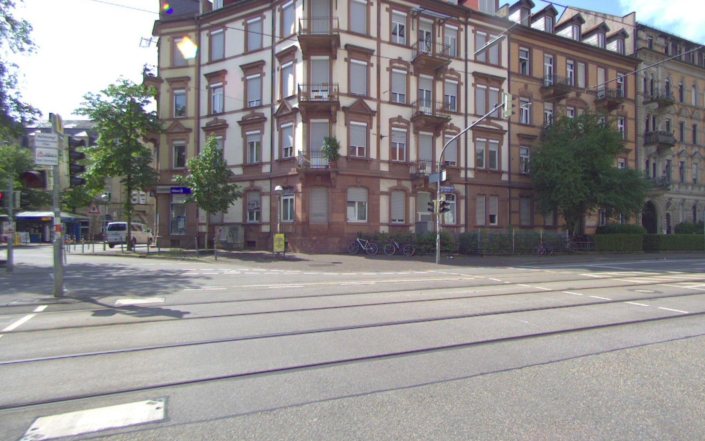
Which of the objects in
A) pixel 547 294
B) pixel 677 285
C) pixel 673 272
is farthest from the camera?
pixel 673 272

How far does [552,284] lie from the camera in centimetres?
1065

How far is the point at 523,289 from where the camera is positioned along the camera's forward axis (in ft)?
32.1

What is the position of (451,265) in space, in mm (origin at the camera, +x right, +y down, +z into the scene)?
(4166, 1838, 16473)

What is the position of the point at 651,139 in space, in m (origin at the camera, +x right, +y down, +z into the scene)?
(25.95, -6.76, 34.06)

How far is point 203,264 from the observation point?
54.2ft

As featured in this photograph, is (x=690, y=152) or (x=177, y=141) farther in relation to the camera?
(x=690, y=152)

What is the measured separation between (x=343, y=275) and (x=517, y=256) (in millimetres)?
11854

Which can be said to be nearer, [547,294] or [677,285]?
[547,294]

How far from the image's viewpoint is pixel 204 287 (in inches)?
371

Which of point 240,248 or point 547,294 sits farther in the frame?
point 240,248

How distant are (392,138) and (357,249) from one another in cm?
732

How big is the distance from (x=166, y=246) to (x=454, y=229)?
787 inches

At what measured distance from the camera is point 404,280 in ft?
35.6

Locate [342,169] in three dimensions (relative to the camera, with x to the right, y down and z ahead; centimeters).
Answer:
(-62, -284, 2277)

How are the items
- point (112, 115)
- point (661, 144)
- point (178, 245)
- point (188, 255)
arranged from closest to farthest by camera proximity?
point (188, 255)
point (112, 115)
point (178, 245)
point (661, 144)

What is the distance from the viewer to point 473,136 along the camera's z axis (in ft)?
88.9

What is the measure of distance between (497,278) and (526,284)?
1271 mm

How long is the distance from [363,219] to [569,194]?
12.4 metres

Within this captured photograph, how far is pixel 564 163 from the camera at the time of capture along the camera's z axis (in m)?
23.4

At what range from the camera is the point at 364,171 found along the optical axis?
922 inches

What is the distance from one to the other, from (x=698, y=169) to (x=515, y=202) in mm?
24797

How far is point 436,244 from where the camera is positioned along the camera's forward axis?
1849 centimetres
